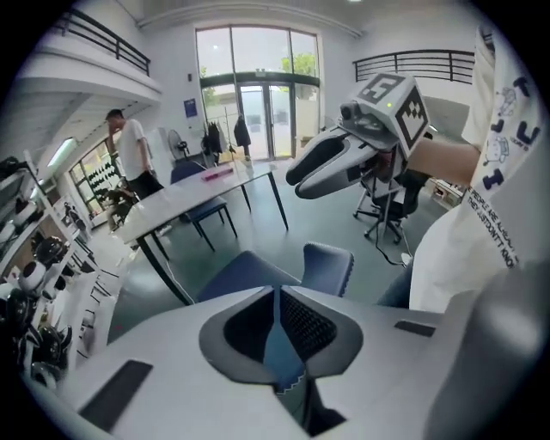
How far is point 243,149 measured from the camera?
362.6 cm

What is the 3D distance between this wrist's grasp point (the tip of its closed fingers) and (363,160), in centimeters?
14.5

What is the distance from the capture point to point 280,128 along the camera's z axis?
11.865ft

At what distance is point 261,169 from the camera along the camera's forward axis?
99.9cm

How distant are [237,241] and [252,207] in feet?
2.233

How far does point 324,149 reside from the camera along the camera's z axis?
0.552 ft

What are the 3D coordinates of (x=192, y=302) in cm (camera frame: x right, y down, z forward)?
(-69.3, 68.3, 89.6)

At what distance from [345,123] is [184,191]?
1.000 meters

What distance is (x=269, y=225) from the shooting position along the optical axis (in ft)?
5.304

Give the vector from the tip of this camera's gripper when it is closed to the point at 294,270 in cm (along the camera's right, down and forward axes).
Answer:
(17.2, 38.5, 101.6)

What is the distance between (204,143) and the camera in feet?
9.872

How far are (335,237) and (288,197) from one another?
1050mm

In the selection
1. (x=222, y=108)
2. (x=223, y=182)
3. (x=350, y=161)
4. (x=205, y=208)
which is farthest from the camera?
(x=222, y=108)

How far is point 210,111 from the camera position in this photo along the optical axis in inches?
107.29

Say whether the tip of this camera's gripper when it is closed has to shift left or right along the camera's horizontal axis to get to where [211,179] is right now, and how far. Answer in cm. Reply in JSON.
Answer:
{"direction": "left", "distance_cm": 49.7}

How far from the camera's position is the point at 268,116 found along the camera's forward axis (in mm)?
3297

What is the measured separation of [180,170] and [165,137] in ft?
8.860

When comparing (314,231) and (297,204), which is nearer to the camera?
(314,231)

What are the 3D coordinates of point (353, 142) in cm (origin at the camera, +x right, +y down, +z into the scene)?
(9.2, -9.3, 12.4)

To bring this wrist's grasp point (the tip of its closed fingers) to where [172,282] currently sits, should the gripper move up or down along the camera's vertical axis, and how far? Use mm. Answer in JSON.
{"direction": "down", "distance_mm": 355}

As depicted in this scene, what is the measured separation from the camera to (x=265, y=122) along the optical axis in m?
3.403

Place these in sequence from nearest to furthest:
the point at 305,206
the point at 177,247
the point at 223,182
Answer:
the point at 223,182 → the point at 177,247 → the point at 305,206

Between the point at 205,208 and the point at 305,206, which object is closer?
the point at 205,208

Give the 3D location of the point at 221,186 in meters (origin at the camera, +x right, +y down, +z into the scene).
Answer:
(-0.346, -0.234, 0.795)

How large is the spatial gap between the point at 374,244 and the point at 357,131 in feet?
5.023

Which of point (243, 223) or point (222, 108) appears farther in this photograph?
point (222, 108)

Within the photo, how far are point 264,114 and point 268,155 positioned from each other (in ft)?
4.197
